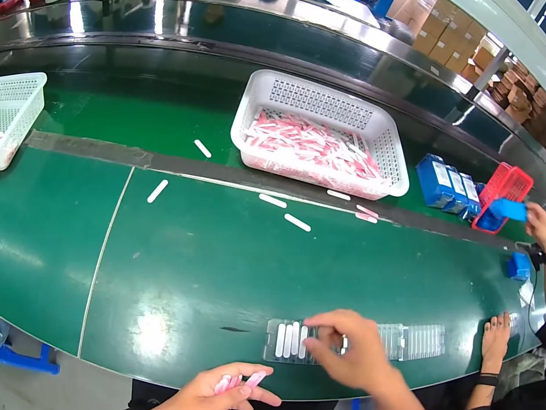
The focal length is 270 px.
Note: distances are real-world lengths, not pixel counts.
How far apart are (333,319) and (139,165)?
1.344ft

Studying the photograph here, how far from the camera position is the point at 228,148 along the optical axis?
53.1 centimetres

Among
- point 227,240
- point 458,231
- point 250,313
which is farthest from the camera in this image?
point 458,231

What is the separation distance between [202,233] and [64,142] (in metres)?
0.36

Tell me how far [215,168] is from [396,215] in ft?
1.28

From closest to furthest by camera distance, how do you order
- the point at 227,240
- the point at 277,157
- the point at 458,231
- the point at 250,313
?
the point at 250,313
the point at 227,240
the point at 277,157
the point at 458,231

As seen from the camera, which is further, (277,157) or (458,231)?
(458,231)

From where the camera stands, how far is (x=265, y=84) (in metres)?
0.59

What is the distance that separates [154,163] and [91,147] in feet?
0.49

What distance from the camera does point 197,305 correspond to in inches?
14.66

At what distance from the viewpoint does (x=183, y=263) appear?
0.40 m

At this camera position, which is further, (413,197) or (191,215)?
(413,197)

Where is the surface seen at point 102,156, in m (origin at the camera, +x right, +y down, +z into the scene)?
(-0.329, -0.095, 0.443)

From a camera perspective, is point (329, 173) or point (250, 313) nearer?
point (250, 313)

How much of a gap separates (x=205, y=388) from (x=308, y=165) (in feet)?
1.32

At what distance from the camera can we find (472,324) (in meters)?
0.47

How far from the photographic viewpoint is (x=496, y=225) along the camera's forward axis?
61.3 cm

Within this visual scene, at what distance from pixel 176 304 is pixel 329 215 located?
0.32 metres

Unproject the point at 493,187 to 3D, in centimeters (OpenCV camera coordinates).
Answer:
(61.5, -5.0, 57.2)

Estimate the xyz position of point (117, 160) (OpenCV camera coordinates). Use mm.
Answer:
(-293, -84, 447)

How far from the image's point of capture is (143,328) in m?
0.33

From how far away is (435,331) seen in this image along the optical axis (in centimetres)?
43.1

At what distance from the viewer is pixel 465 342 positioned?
0.44 meters
